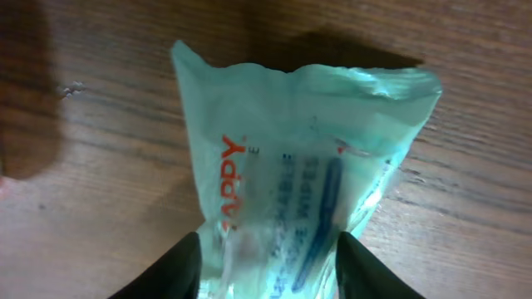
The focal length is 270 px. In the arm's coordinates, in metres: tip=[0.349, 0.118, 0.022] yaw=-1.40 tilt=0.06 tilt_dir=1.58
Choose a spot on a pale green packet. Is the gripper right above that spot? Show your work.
Pale green packet: at (302, 134)
Spot straight below the gripper: (263, 247)
Gap right in the picture: about 0.012 m
Gap up in the picture: about 0.039 m
Picture right, in the arm's axes = (cos(yaw), sin(yaw)) = (cos(-1.40), sin(-1.40)) = (0.170, -0.985)
Picture up, in the arm's axes = (-sin(yaw), cos(yaw)) = (0.985, 0.170)
Move = gap right * picture right + gap up * picture up = 0.012 * (0.170, -0.985) + 0.039 * (0.985, 0.170) = (0.040, -0.005) m
Target = tip + move = (0.349, 0.118) + (0.040, -0.005) = (0.389, 0.113) m
Length of the move = sqrt(0.040^2 + (-0.005)^2) = 0.040 m
Lined up (within 0.02 m)? 0.040 >= 0.02, so no
